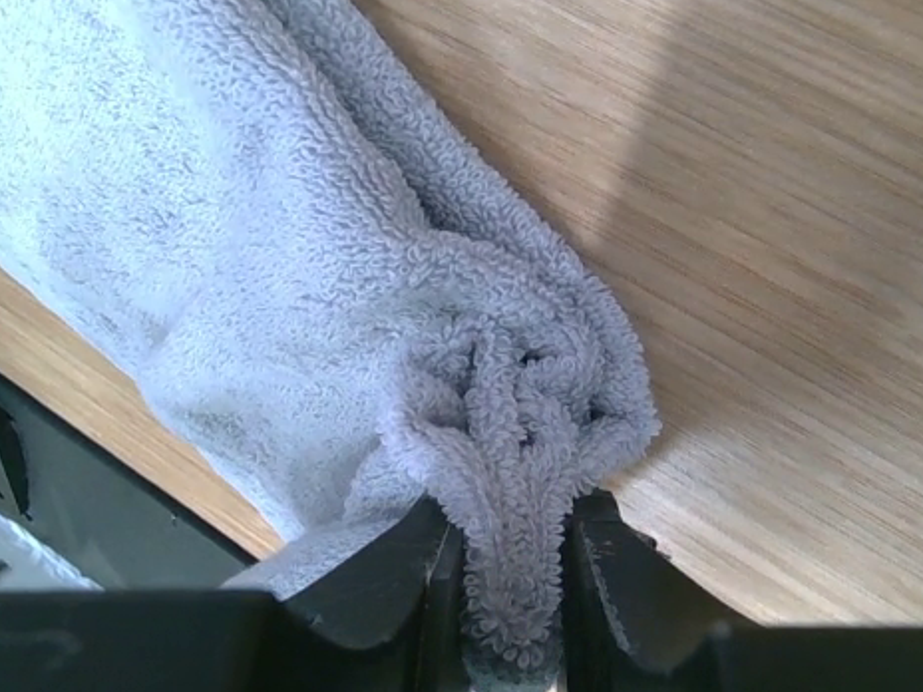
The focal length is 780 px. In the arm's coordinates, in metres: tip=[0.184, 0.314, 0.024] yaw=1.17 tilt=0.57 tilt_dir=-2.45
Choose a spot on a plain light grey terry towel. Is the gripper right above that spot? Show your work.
Plain light grey terry towel: pixel (172, 130)
Spot straight below the gripper: (548, 435)
Offset right in the picture ≈ -0.071 m
Offset up in the picture ≈ 0.056 m
Picture right, in the arm's axes = (cos(yaw), sin(yaw)) = (cos(1.17), sin(1.17)) = (0.390, 0.921)
Picture up, in the arm's axes = (-sin(yaw), cos(yaw)) = (-0.921, 0.390)
Move = offset right × picture right + offset up × picture up = -0.071 × (0.390, 0.921) + 0.056 × (-0.921, 0.390) = (-0.079, -0.044) m
Target = tip + move = (0.184, 0.314) + (-0.079, -0.044) = (0.105, 0.270) m
Length of the move = √((-0.079)² + (-0.044)²) = 0.090 m
Lined up (within 0.02 m)? 0.090 ≥ 0.02, so no
